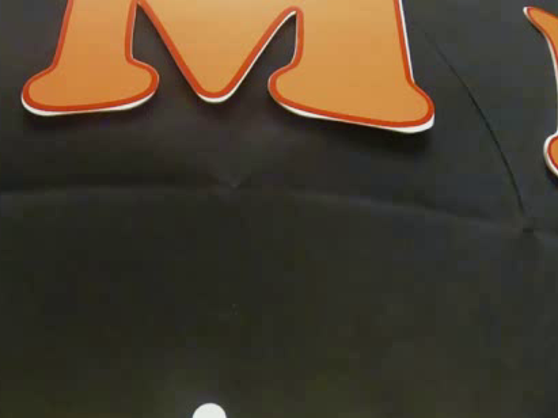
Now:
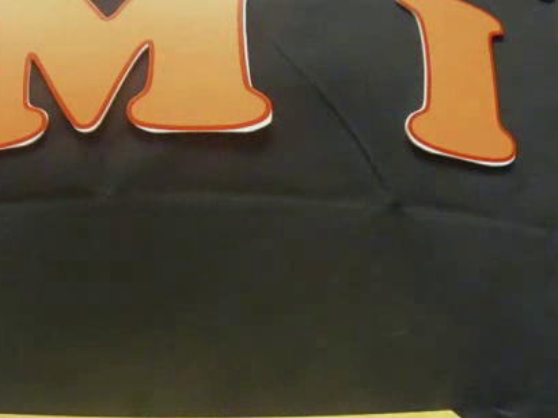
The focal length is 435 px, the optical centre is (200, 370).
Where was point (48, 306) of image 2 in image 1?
[137, 322]
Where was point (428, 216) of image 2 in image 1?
[550, 245]
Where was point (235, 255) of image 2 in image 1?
[376, 273]
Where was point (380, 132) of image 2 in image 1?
[523, 153]
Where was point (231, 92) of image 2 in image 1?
[392, 84]
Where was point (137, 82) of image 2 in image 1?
[282, 52]
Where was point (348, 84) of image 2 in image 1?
[495, 98]
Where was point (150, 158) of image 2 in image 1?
[289, 147]
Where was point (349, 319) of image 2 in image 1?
[471, 347]
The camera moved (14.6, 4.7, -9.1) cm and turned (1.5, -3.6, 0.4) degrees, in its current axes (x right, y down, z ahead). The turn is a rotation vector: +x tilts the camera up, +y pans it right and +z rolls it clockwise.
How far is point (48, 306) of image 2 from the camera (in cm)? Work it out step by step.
In image 1: (137, 322)
Lens distortion: too large to triangulate
Estimated depth ≈ 48.4 cm
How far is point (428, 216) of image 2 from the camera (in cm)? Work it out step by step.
In image 1: (550, 245)
Lens distortion: too large to triangulate
Estimated depth ≈ 41.2 cm
